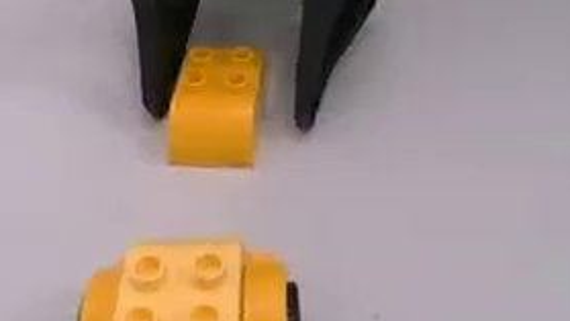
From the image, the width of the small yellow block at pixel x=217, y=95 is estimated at 1.3in.
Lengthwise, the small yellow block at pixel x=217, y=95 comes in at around 1.9in.
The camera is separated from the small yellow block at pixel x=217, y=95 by 11.7in.
